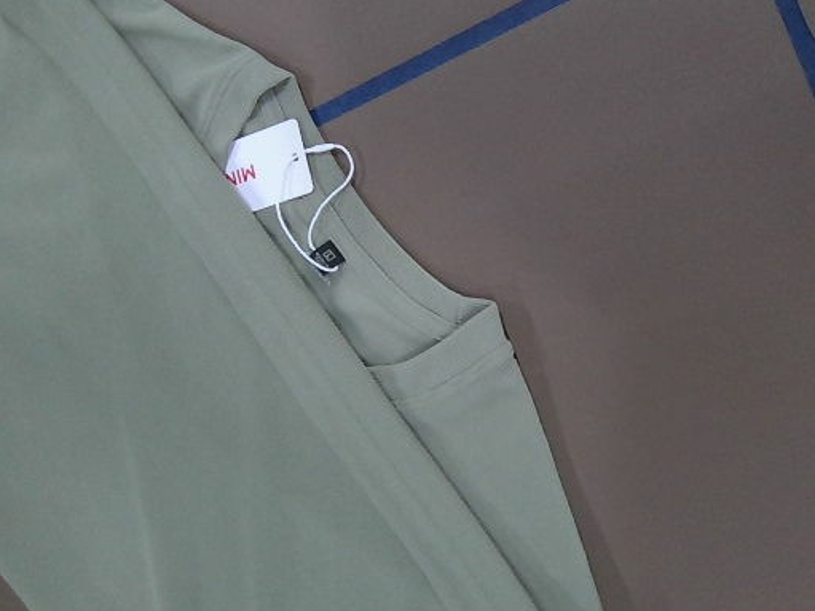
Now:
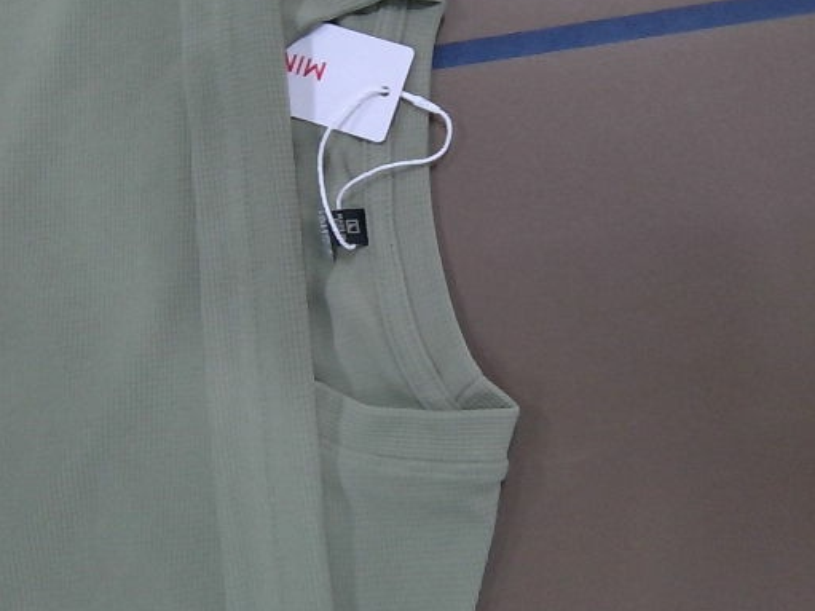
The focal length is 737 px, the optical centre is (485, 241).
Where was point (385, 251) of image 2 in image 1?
[357, 256]
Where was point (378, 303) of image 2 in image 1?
[368, 291]
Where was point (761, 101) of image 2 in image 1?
[609, 55]
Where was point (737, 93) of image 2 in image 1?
[589, 54]
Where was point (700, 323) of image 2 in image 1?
[603, 247]
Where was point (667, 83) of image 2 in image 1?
[533, 63]
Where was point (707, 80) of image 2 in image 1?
[563, 51]
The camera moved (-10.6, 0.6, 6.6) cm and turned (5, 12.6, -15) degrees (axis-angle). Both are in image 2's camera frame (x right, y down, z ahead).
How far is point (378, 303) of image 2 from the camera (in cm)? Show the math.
Same point in image 1: (368, 291)
Lens distortion: small
With the camera's turn undone = (368, 291) rotated by (-5, -12.6, 15) degrees = (174, 304)
Parallax in x = 174 - 378 = -204 px
Pixels from centre = 174 - 485 = -311 px
Depth = (focal length * move right - pixels from centre * move ahead) / parallax = (737 * (-10.6) - (-311) * 6.6) / (-204) = (-7812.2 - (-2052.6)) / (-204) = -5759.6 / (-204) = 28.2 cm
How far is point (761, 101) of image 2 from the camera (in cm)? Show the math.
Same point in image 1: (609, 55)
Lens distortion: small
With the camera's turn undone = (609, 55) rotated by (-5, -12.6, 15) degrees = (481, 141)
Parallax in x = 481 - 761 = -280 px
Pixels from centre = 481 - 485 = -4 px
Depth = (focal length * move right - pixels from centre * move ahead) / parallax = (737 * (-10.6) - (-4) * 6.6) / (-280) = (-7812.2 - (-26.4)) / (-280) = -7785.8 / (-280) = 27.8 cm
